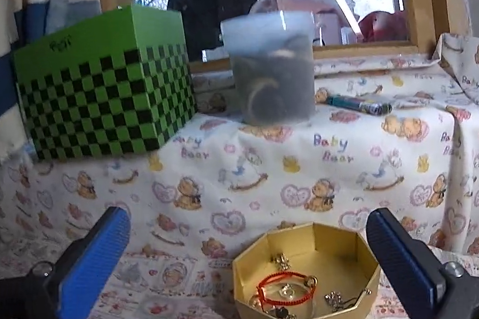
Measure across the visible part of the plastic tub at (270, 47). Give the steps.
Physical span ≈ 7.6 cm
Edge pixels: (233, 73), (312, 63)
Span in pixels = √((312 − 233)² + (73 − 63)²) = 80 px
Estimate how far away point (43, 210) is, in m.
0.312
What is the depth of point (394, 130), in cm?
22.8
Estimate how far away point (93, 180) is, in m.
0.283
